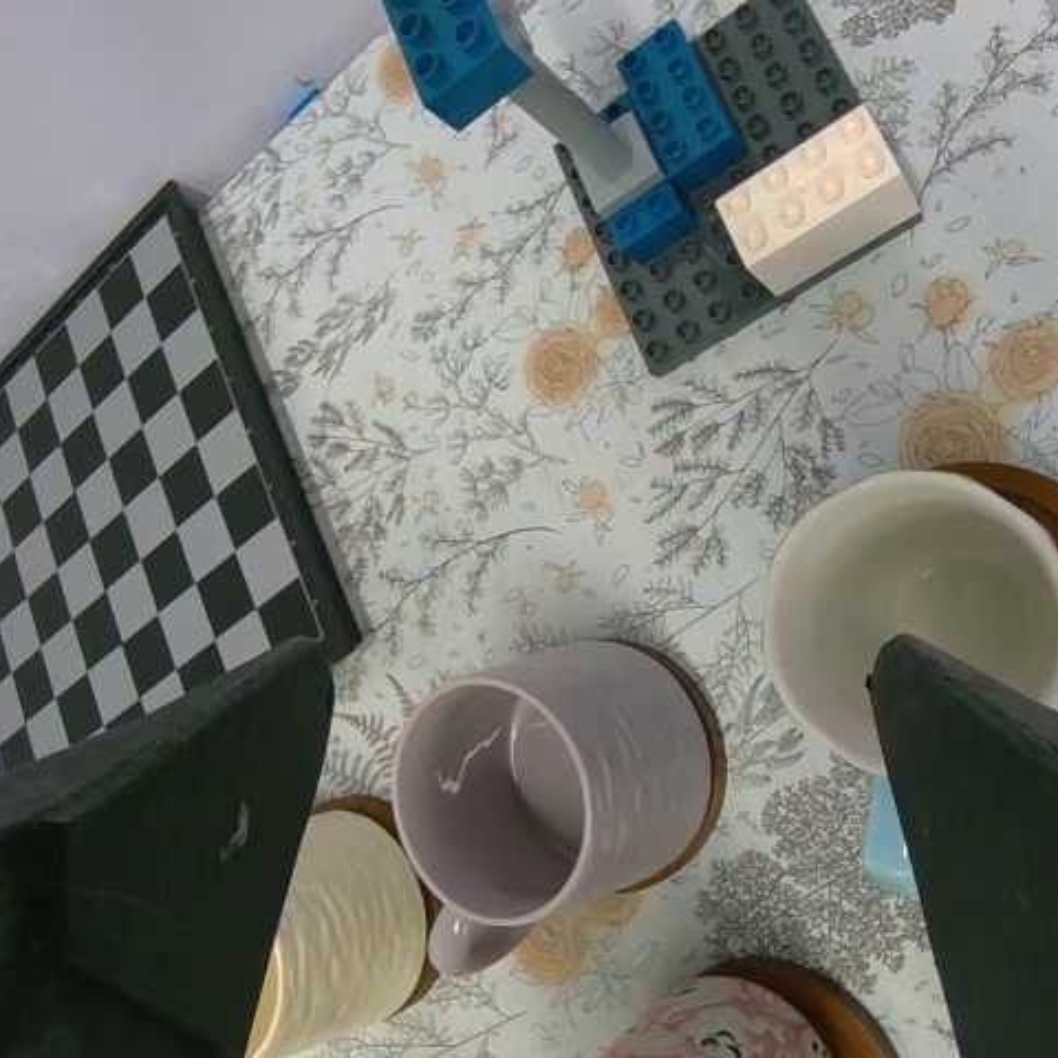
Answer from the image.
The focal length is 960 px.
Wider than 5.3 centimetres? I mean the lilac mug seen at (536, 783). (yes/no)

yes

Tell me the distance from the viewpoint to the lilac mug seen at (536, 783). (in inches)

17.0 inches

